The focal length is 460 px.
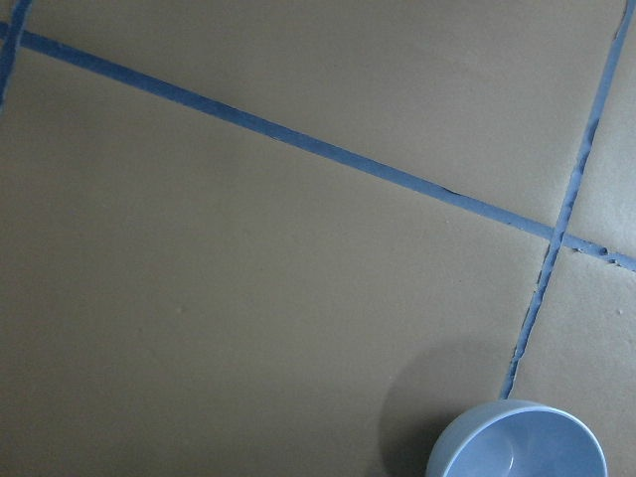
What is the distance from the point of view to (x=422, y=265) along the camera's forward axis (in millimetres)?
347

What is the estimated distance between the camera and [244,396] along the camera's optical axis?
1.070 feet

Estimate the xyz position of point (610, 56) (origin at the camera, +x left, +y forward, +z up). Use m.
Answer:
(-0.232, 0.366, 0.147)

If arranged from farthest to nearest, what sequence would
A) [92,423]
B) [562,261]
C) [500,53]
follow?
[562,261] > [500,53] > [92,423]

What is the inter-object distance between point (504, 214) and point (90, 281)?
0.301 meters

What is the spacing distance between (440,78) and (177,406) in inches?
11.78

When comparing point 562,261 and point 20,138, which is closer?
point 20,138

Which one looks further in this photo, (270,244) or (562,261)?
(562,261)

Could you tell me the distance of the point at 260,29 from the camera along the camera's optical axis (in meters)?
0.310

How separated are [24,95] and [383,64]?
0.770ft

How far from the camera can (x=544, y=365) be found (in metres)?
0.375

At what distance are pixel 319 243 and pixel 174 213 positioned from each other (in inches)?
3.98

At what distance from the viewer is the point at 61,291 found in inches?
11.70

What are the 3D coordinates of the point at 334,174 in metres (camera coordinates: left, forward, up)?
(-0.011, 0.328, 0.047)

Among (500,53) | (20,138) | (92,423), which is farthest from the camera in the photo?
(500,53)

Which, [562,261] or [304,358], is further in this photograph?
[562,261]

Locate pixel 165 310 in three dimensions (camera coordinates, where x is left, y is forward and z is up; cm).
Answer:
(10.3, 31.1, -4.7)

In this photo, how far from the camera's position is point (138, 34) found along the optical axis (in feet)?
0.967

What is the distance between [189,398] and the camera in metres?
0.318

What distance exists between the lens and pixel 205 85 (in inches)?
12.03

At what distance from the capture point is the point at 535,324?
0.370m

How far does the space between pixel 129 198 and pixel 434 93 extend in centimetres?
22.6
